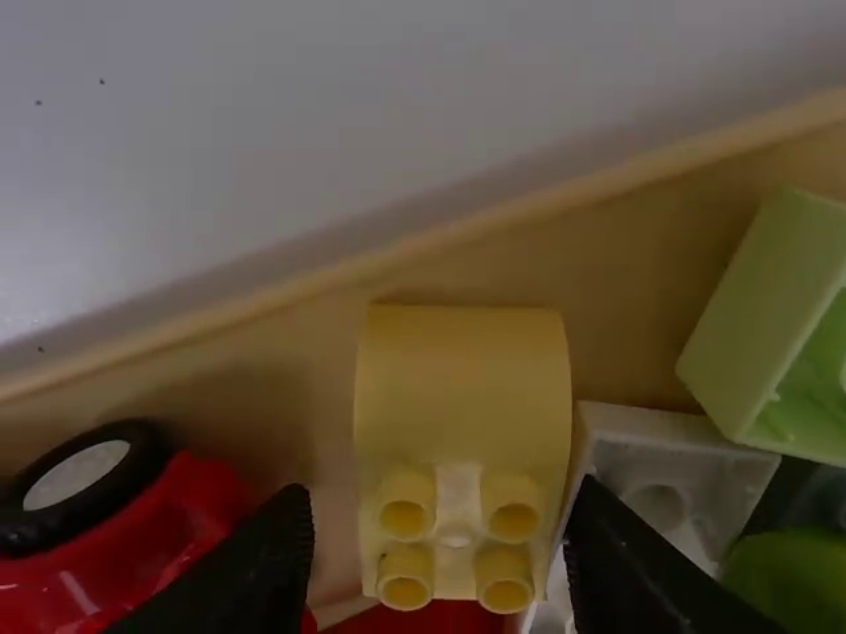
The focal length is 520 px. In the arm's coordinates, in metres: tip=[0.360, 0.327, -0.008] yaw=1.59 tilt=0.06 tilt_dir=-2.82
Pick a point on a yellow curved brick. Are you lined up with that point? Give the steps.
Yellow curved brick: pixel (461, 383)
Going straight down, the gripper lands at: (437, 509)
Offset right in the image ~ 0.004 m
Offset up in the image ~ 0.030 m
Image right, in the arm's axes = (cos(yaw), sin(yaw)) = (cos(1.59), sin(1.59)) = (-0.019, 1.000)
Image up, in the arm's axes = (-sin(yaw), cos(yaw)) = (-1.000, -0.019)
Move = offset right * image right + offset up * image up = 0.004 * (-0.019, 1.000) + 0.030 * (-1.000, -0.019) = (-0.030, 0.003) m
Goal = tip + move = (0.360, 0.327) + (-0.030, 0.003) = (0.330, 0.330) m
Distance to move = sqrt((-0.030)**2 + 0.003**2) = 0.030 m
Lined up (within 0.02 m)? 0.030 >= 0.02, so no
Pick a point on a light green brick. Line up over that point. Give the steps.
Light green brick: pixel (766, 317)
Going straight down, the gripper lands at: (437, 509)
Offset right in the image ~ 0.047 m
Offset up in the image ~ 0.041 m
Image right, in the arm's axes = (cos(yaw), sin(yaw)) = (cos(1.59), sin(1.59)) = (-0.019, 1.000)
Image up, in the arm's axes = (-sin(yaw), cos(yaw)) = (-1.000, -0.019)
Move = offset right * image right + offset up * image up = 0.047 * (-0.019, 1.000) + 0.041 * (-1.000, -0.019) = (-0.042, 0.046) m
Goal = tip + move = (0.360, 0.327) + (-0.042, 0.046) = (0.318, 0.373) m
Distance to move = sqrt((-0.042)**2 + 0.046**2) = 0.062 m
Already lined up (within 0.02 m)? 0.062 >= 0.02, so no
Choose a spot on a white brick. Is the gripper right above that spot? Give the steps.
White brick: pixel (660, 481)
Going straight down, the gripper lands at: (437, 509)
Offset right in the image ~ 0.039 m
Offset up in the image ~ 0.007 m
Image right, in the arm's axes = (cos(yaw), sin(yaw)) = (cos(1.59), sin(1.59)) = (-0.019, 1.000)
Image up, in the arm's axes = (-sin(yaw), cos(yaw)) = (-1.000, -0.019)
Move = offset right * image right + offset up * image up = 0.039 * (-0.019, 1.000) + 0.007 * (-1.000, -0.019) = (-0.008, 0.039) m
Goal = tip + move = (0.360, 0.327) + (-0.008, 0.039) = (0.352, 0.366) m
Distance to move = sqrt((-0.008)**2 + 0.039**2) = 0.040 m
Lined up (within 0.02 m)? 0.040 >= 0.02, so no
